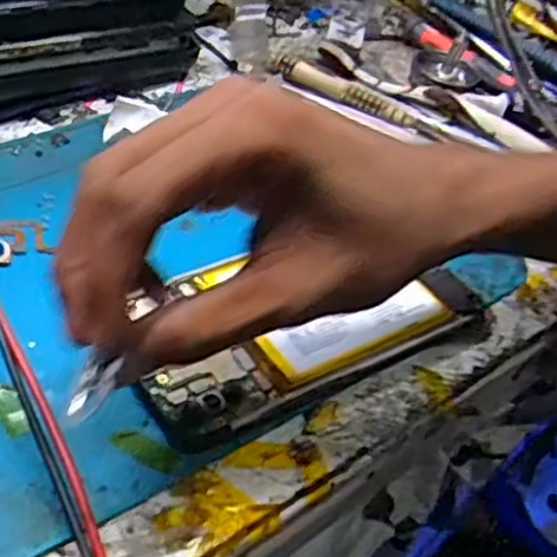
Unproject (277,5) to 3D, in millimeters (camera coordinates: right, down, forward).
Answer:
(-2, -197, 551)

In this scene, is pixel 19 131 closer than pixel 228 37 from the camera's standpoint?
Yes

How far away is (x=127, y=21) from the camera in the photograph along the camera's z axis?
0.392 metres

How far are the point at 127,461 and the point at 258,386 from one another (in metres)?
0.056

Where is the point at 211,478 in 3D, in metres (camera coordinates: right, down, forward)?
(-0.024, 0.067, 0.268)

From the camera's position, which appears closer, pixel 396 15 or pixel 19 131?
pixel 19 131

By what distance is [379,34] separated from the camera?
0.552 meters

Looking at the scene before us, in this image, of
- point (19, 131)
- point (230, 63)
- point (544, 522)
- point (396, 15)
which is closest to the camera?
point (19, 131)

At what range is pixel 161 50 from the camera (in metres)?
0.423

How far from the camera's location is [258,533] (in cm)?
26.3

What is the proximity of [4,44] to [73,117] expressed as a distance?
2.45 inches

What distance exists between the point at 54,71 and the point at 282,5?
22.6cm

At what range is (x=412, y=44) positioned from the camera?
536 mm

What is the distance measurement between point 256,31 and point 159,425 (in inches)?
12.55

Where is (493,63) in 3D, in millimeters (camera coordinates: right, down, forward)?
(136, -140, 520)

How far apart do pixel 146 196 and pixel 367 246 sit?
0.068m

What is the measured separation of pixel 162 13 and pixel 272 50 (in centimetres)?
11.5

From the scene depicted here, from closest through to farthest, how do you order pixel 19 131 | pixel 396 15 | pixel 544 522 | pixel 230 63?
pixel 19 131
pixel 230 63
pixel 396 15
pixel 544 522

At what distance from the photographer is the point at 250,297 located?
21.7cm

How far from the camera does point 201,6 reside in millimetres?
552

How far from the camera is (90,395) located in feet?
0.665

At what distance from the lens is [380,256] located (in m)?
0.230

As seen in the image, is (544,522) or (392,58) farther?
(544,522)
